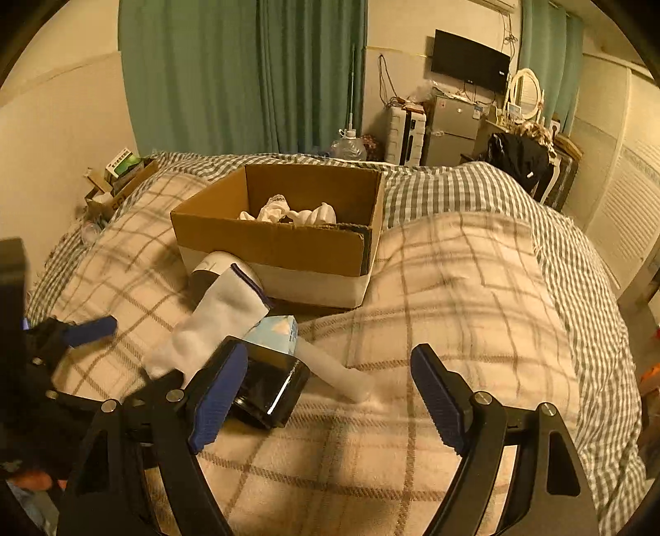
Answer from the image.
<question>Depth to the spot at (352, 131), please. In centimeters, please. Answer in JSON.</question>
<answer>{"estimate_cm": 162.8}</answer>
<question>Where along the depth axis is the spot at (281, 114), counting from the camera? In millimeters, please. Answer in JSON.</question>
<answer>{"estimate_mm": 2000}</answer>
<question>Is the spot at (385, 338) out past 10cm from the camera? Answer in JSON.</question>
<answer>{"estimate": true}</answer>
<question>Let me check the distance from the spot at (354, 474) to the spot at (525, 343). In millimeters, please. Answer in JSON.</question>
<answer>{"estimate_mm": 177}</answer>
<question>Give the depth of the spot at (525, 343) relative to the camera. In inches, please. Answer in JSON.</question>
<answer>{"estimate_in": 6.7}</answer>
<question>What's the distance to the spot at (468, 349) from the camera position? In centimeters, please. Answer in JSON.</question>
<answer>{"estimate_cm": 16.8}</answer>
